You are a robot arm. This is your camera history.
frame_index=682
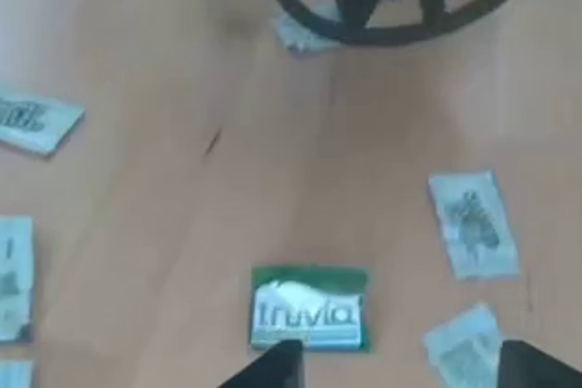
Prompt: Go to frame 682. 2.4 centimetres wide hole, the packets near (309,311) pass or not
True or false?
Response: False.

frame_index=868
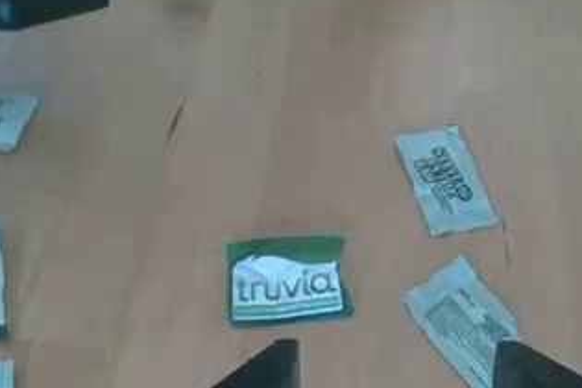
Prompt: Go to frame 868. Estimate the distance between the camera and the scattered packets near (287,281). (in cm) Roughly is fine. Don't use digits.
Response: Twenty-six centimetres.

